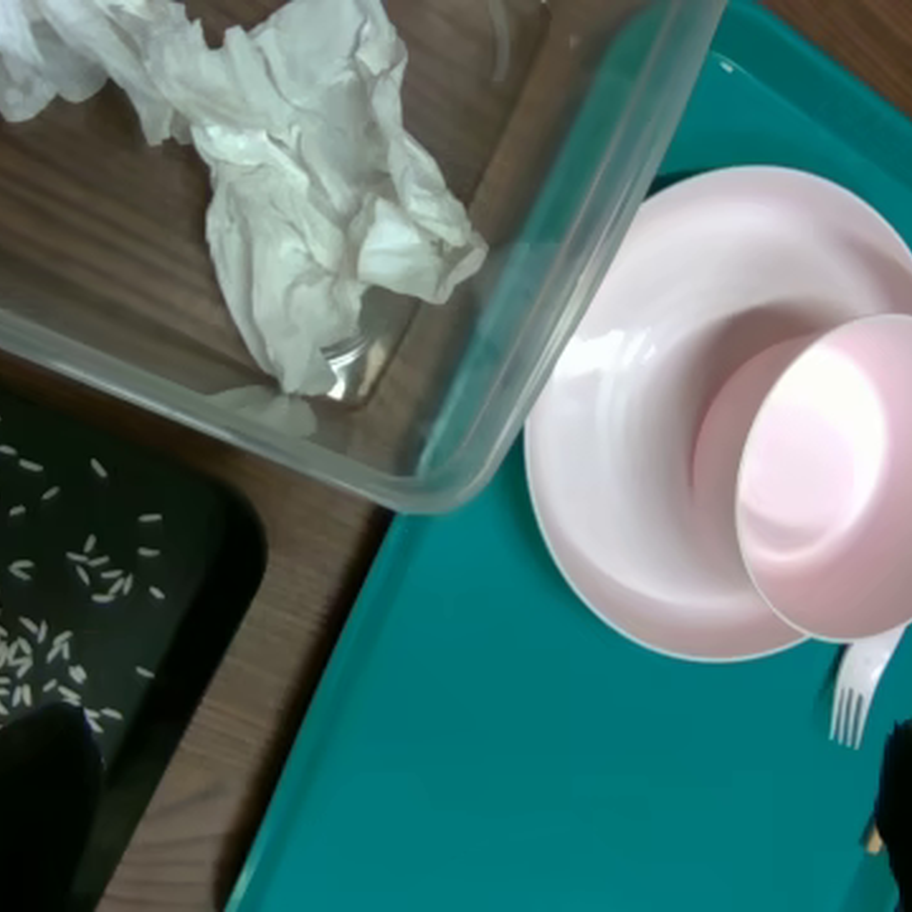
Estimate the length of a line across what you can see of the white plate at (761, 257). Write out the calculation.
Real size ≈ 18.6 cm
Edge pixels: (620, 633), (813, 178)
Size in pixels = √((813 - 620)² + (633 - 178)²) = 494 px
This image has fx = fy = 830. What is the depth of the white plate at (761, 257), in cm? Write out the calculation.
Distance from the camera = focal length × real size / size in pixels = 830 × 18.6 / 494 = 31.3 cm
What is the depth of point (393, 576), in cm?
29.7
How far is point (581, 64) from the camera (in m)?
0.289
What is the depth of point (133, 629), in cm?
26.7
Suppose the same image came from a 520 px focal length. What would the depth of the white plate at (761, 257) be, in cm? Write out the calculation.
Distance from the camera = focal length × real size / size in pixels = 520 × 18.6 / 494 = 19.6 cm
